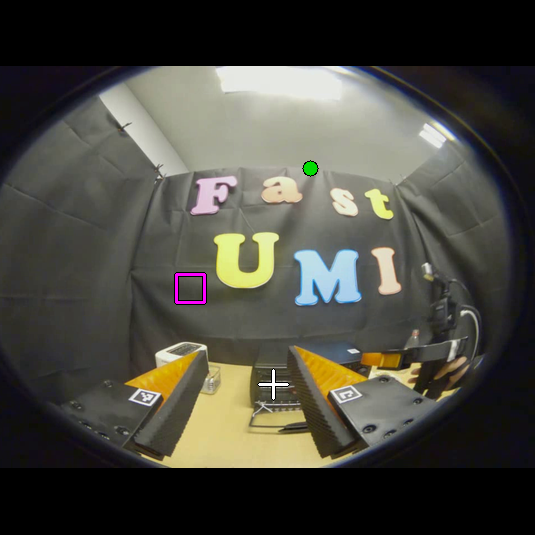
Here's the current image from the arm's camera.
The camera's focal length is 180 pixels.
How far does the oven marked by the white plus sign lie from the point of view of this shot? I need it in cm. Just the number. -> 48.1
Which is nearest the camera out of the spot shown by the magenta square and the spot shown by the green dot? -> spot shown by the magenta square
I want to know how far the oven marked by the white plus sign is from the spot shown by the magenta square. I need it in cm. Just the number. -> 64.2
